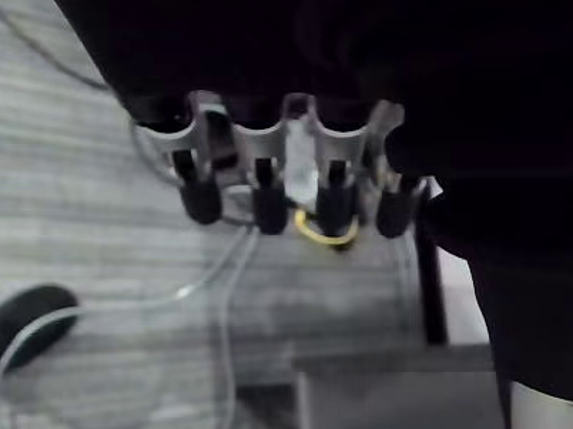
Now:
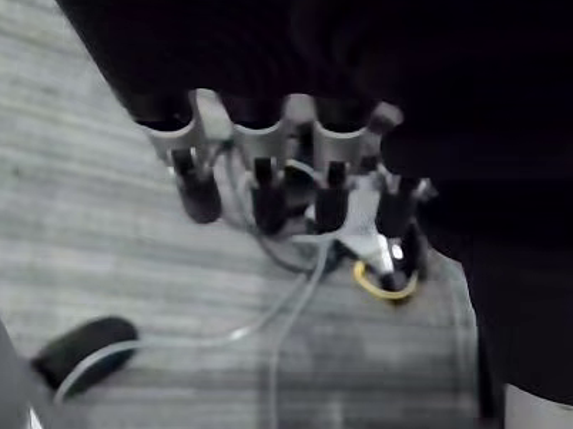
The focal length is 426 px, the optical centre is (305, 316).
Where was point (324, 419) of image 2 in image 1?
[279, 368]
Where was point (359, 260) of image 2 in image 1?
[300, 208]
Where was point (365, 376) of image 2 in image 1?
[315, 323]
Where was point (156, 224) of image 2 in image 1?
[81, 184]
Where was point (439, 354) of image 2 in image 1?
[385, 296]
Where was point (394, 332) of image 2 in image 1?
[340, 278]
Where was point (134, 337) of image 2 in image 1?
[74, 303]
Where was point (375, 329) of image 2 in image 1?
[321, 276]
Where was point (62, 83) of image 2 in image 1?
out of view
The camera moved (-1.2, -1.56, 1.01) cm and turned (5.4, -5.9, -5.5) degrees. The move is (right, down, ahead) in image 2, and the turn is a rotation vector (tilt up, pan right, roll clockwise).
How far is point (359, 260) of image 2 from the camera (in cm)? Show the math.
Same point in image 1: (300, 208)
Lens distortion: small
Corrected for the turn = (300, 208) rotated by (-5.4, 5.9, 5.5) degrees = (352, 251)
Parallax in y = 251 - 260 = -9 px, too small to triangulate
Depth ~ 71.4 cm
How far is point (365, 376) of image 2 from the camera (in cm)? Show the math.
Same point in image 1: (315, 323)
Lens distortion: small
Corrected for the turn = (315, 323) rotated by (-5.4, 5.9, 5.5) degrees = (357, 367)
Parallax in y = 367 - 376 = -9 px, too small to triangulate
Depth ~ 71.8 cm
